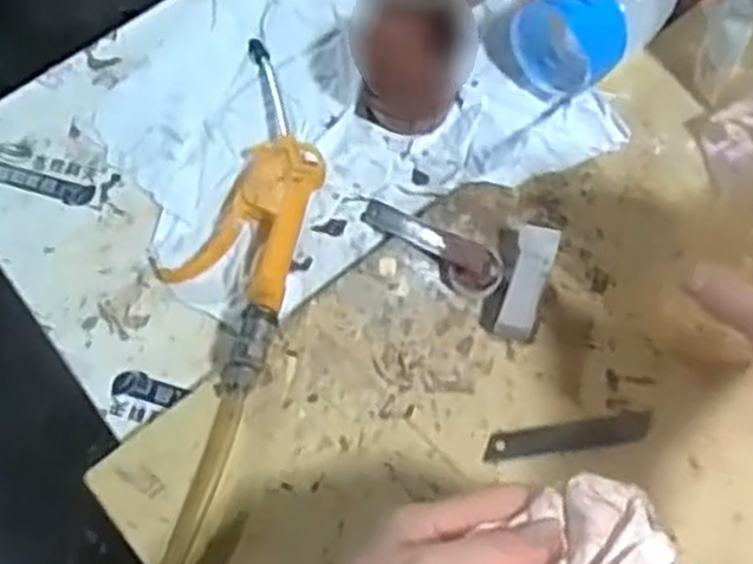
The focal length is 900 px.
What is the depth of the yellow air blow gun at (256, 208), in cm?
58.0
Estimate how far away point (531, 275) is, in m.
0.538
